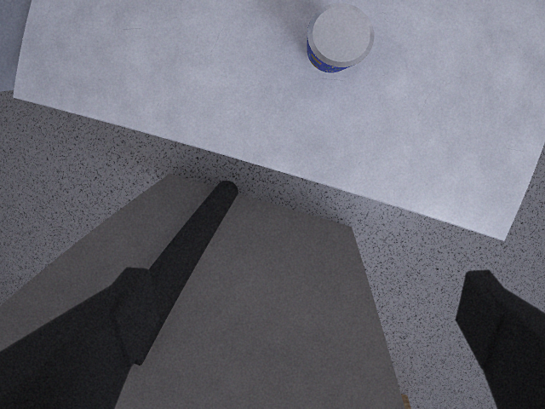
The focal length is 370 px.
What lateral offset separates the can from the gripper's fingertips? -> right: 2.4 cm
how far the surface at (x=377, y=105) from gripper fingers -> about 34.3 cm
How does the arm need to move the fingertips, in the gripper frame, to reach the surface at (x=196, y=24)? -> left: 13.0 cm, then up: 13.7 cm, then forward: 33.1 cm
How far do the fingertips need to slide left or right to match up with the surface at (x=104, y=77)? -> left: 25.4 cm
